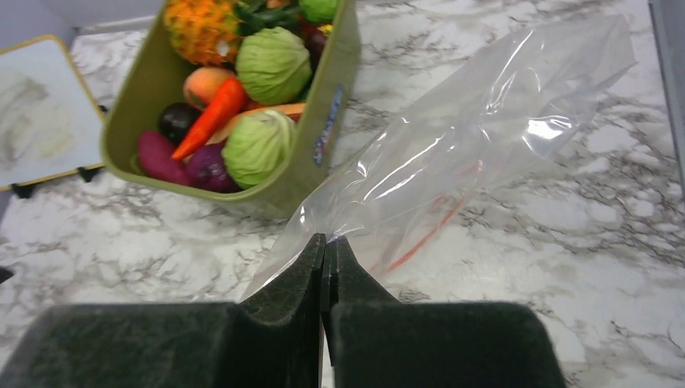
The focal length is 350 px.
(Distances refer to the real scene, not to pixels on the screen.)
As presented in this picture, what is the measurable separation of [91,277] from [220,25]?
0.467m

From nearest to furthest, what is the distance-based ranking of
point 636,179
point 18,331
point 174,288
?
point 636,179, point 174,288, point 18,331

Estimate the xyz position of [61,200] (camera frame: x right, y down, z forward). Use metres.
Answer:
(-0.539, 0.007, 0.658)

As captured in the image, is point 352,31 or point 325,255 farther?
point 352,31

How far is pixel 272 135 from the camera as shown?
38.0 cm

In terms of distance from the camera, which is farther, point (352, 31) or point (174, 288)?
point (174, 288)

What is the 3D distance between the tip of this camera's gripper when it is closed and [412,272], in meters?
0.344

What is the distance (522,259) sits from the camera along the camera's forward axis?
441 millimetres

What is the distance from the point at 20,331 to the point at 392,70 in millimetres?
763

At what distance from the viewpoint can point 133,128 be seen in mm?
476

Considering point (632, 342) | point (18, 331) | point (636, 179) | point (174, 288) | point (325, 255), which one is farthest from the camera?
point (18, 331)

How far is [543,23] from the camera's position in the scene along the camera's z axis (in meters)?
0.539

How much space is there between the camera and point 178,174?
0.461 metres

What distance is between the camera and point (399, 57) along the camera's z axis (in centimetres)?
58.0

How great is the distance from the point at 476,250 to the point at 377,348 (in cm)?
46.2

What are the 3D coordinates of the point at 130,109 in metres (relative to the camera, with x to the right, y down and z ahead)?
(-0.291, -0.118, 0.470)

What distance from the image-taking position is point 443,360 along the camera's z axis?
0.031 metres

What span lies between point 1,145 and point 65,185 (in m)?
0.115

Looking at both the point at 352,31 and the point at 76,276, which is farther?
the point at 76,276

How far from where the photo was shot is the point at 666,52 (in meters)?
0.480

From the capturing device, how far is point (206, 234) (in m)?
0.560

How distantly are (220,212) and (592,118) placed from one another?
1.852 ft

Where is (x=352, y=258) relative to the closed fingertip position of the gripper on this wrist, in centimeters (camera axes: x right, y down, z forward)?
(0.9, 0.1, -3.8)

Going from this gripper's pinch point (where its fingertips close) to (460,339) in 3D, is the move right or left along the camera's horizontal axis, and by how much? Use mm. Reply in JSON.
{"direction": "right", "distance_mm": 17}

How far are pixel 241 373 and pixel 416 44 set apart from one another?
0.623 m

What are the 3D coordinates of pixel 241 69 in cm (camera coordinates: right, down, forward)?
(-13.2, -16.1, 44.3)

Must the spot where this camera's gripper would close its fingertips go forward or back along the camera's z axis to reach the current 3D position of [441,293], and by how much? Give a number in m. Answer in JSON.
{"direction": "forward", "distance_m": 0.303}
